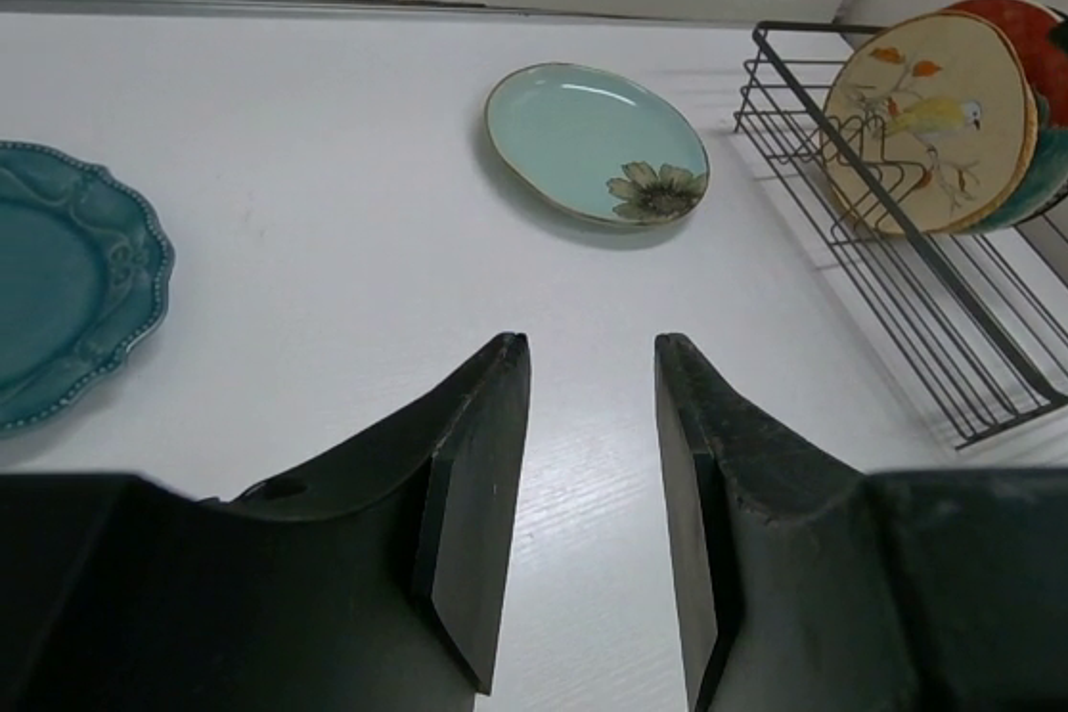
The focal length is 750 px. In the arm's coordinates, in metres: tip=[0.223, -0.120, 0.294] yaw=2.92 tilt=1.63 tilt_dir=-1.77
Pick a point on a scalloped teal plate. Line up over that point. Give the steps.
Scalloped teal plate: pixel (87, 253)
Where the gripper would land: (408, 691)
Offset right in the picture ≈ -0.222 m
Offset up in the picture ≈ 0.201 m
Picture right, in the arm's axes = (cos(yaw), sin(yaw)) = (cos(2.92), sin(2.92)) = (-0.976, 0.220)
Picture up, in the arm's axes = (-sin(yaw), cos(yaw)) = (-0.220, -0.976)
Move = offset right × picture right + offset up × picture up = -0.222 × (-0.976, 0.220) + 0.201 × (-0.220, -0.976) = (0.172, -0.245) m
Goal = tip + move = (0.223, -0.120) + (0.172, -0.245) = (0.395, -0.365) m
Distance to move = √(0.172² + (-0.245)²) = 0.299 m
Lined up before moving (within 0.02 m)? 0.299 ≥ 0.02, so no
